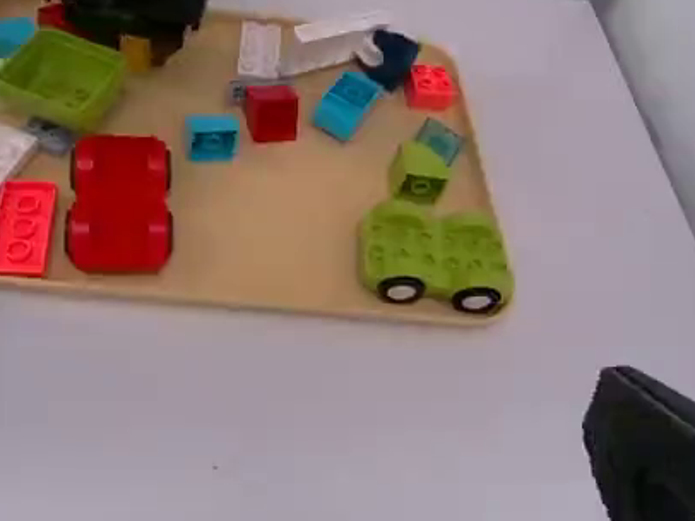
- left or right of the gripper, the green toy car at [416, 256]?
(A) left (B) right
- (B) right
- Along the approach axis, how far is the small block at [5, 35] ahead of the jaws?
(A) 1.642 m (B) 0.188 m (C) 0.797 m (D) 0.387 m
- (D) 0.387 m
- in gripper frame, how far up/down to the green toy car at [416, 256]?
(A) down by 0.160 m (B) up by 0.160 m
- (A) down by 0.160 m
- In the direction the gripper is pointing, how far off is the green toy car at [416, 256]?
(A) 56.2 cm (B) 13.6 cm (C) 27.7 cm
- (C) 27.7 cm
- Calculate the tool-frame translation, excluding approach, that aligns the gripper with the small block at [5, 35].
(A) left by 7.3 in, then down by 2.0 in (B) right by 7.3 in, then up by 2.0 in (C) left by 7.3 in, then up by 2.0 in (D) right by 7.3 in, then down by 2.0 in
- (A) left by 7.3 in, then down by 2.0 in
